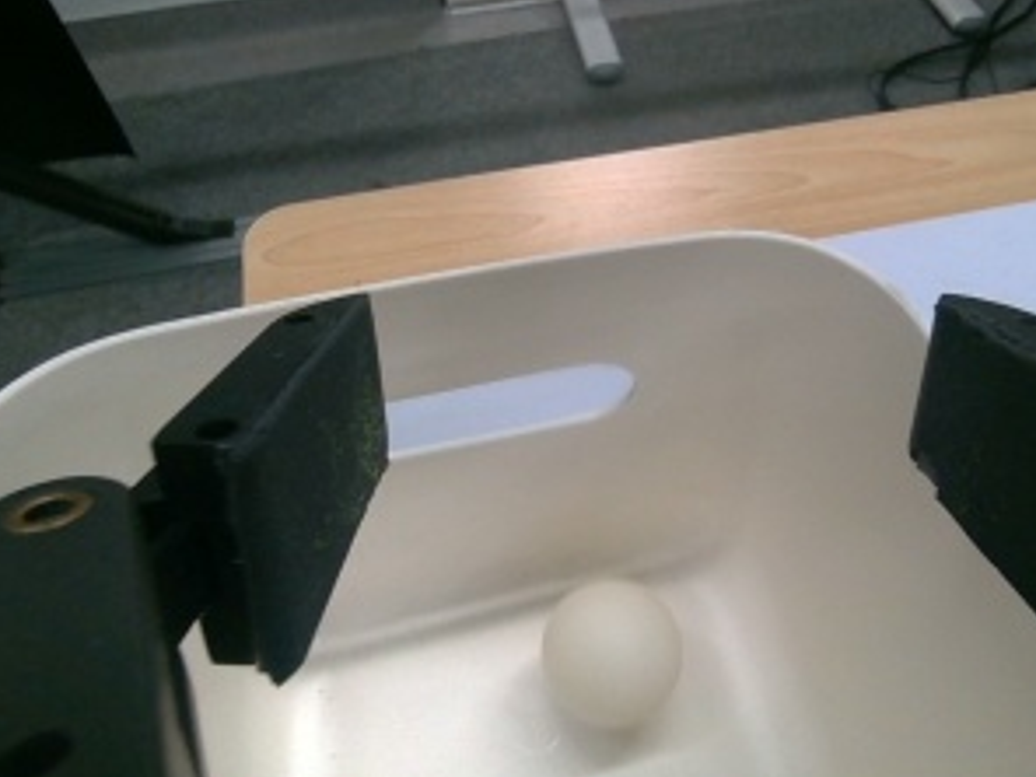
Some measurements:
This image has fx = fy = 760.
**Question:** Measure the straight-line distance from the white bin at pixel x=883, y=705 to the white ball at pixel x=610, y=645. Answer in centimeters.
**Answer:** 7.9 centimeters

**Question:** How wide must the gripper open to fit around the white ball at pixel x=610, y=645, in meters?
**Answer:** 0.043 meters

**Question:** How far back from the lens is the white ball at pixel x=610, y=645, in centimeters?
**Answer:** 23.4 centimeters

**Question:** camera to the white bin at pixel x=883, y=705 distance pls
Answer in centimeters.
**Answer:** 20.1 centimeters

